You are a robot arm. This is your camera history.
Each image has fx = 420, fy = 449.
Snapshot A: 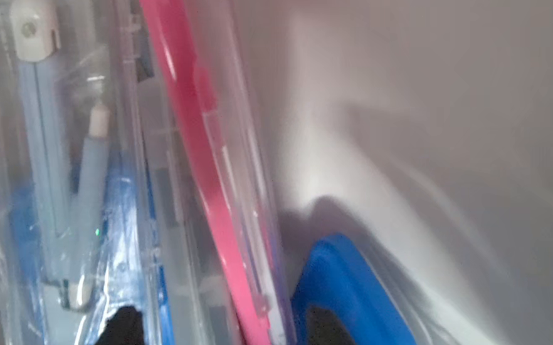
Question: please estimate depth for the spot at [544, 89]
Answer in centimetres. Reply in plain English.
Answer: It's about 11.2 centimetres away.

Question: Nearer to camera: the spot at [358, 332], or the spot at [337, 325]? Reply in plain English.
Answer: the spot at [337, 325]

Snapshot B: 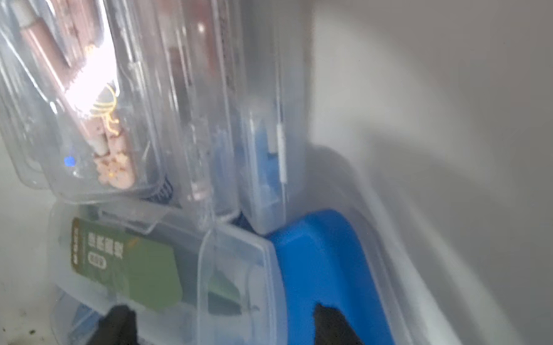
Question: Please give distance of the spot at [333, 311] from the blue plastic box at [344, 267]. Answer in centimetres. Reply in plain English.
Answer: Close to 2.9 centimetres.

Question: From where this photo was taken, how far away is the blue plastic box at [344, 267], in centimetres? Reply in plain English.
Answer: Somewhere near 12.6 centimetres.

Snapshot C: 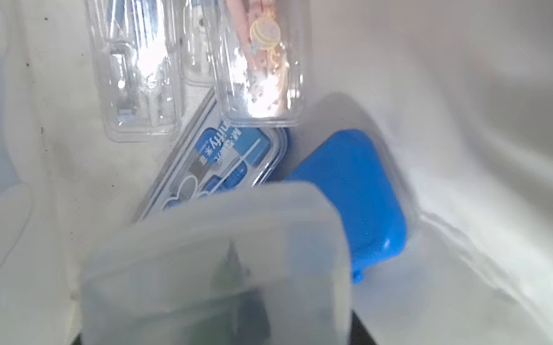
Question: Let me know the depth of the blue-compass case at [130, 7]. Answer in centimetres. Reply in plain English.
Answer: It's about 19.0 centimetres away.

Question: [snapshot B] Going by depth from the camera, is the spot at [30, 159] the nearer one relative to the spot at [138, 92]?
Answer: No

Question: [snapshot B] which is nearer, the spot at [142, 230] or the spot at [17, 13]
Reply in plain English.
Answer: the spot at [17, 13]

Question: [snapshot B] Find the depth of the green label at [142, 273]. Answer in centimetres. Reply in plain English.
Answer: It's roughly 15.4 centimetres from the lens.

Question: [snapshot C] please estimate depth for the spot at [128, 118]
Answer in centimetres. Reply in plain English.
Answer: Maybe 22.7 centimetres.

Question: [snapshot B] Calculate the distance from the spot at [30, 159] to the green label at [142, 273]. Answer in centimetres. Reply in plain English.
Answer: About 6.3 centimetres.

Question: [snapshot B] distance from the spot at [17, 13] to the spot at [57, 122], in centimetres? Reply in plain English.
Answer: 3.8 centimetres or so.

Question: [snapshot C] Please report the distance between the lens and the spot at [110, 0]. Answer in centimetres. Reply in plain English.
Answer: Depth: 18.7 centimetres.

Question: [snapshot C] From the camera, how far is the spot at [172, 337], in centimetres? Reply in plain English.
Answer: The camera is 7.8 centimetres from the spot at [172, 337].

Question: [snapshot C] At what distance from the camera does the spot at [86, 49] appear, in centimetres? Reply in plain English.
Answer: About 20.1 centimetres.

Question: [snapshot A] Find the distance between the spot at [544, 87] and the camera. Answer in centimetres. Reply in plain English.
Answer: It's about 11.2 centimetres away.

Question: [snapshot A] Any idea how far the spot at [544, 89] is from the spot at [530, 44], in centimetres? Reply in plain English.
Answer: Roughly 1.1 centimetres.

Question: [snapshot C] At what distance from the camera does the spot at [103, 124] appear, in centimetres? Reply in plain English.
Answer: Maybe 22.9 centimetres.

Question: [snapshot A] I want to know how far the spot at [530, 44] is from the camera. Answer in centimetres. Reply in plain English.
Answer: It's 10.8 centimetres away.

